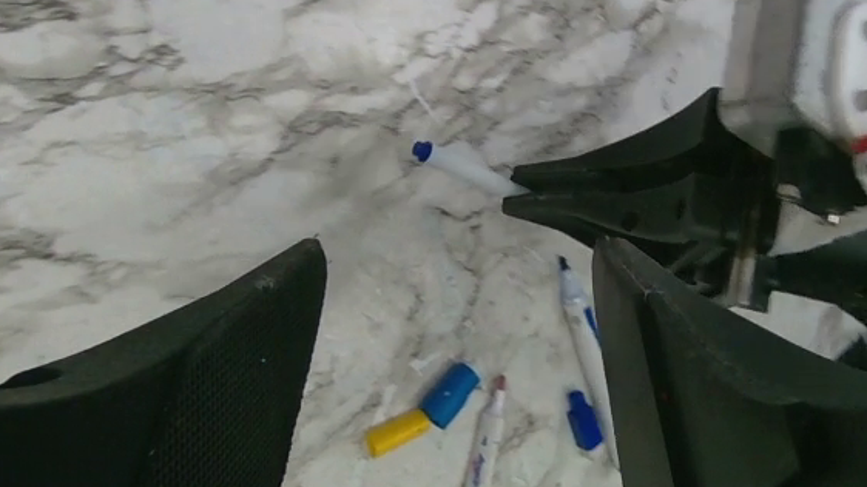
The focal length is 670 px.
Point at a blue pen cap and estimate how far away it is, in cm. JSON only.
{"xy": [445, 399], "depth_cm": 32.8}
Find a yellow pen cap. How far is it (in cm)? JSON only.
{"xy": [404, 427], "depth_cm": 32.0}
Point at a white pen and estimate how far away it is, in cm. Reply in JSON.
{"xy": [577, 307], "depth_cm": 37.9}
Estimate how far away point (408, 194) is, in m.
0.34
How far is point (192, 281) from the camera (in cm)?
28.1
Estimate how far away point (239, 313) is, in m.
0.10
